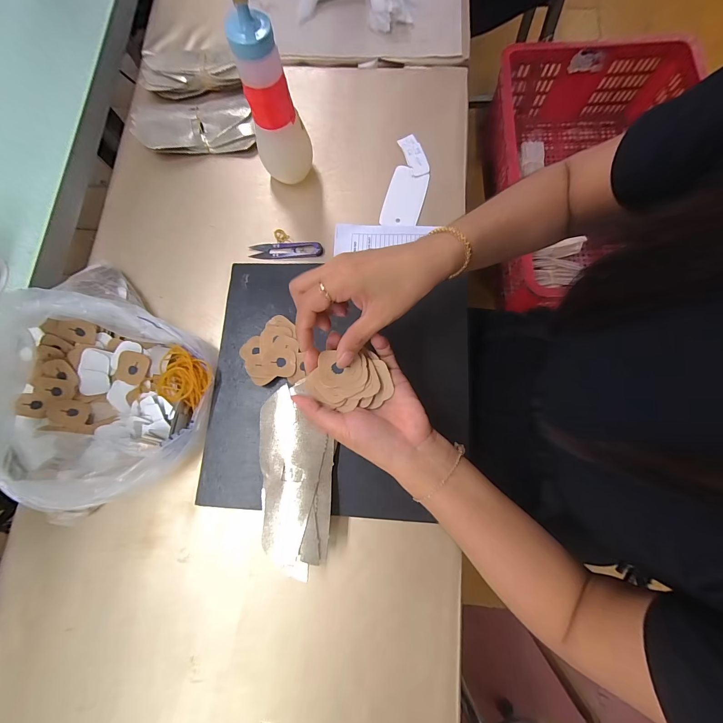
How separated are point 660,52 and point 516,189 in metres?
0.83

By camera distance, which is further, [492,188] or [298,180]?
[492,188]

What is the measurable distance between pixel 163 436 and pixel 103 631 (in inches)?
8.66

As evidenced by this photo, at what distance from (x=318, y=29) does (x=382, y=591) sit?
0.80 metres

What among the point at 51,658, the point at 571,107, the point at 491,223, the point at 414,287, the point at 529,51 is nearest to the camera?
the point at 414,287

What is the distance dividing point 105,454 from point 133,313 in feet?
0.54

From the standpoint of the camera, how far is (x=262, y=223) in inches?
18.37

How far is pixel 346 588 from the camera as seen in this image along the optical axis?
0.37 metres

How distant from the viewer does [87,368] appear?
1.336 feet

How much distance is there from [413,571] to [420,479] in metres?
0.15

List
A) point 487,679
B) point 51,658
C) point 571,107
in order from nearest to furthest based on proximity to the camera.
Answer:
point 51,658 < point 571,107 < point 487,679

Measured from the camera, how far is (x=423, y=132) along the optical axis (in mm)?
502

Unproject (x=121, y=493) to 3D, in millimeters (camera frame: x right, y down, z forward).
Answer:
(-251, 138, 344)

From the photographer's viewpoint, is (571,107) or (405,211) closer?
(405,211)

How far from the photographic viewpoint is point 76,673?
354 mm

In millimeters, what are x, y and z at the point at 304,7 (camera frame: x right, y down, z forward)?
(-92, -572, 531)

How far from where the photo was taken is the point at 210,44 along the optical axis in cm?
51.8

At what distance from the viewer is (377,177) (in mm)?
483

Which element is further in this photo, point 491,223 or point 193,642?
point 193,642

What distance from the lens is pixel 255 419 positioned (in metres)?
0.39

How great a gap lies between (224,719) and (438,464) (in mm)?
358

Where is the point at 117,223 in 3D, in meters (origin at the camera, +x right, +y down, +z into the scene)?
(-0.356, -0.201, 0.479)

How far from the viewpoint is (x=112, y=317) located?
1.264 ft
